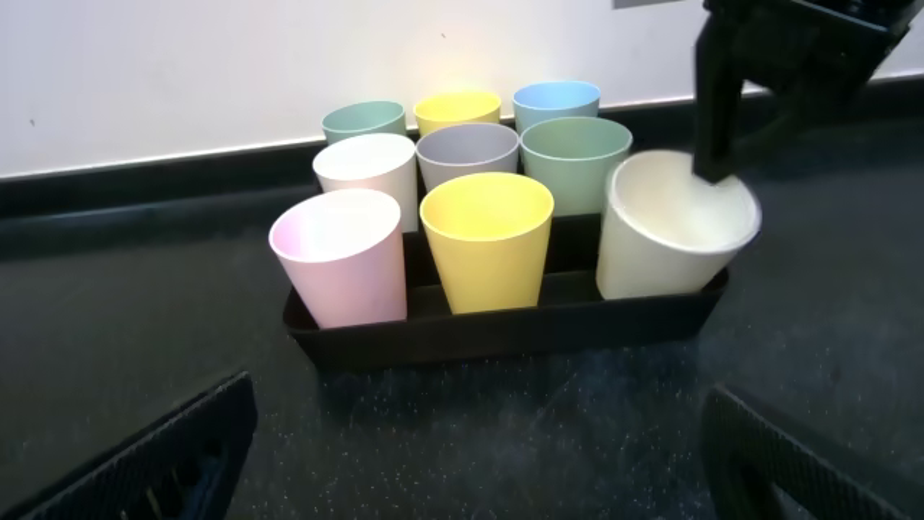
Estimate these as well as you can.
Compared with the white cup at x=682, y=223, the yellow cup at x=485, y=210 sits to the left in the photo.
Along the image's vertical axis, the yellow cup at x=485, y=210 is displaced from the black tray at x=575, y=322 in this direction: up.
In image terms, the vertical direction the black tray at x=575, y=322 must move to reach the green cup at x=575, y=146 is up.
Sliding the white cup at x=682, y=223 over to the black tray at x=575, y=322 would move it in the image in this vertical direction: down.
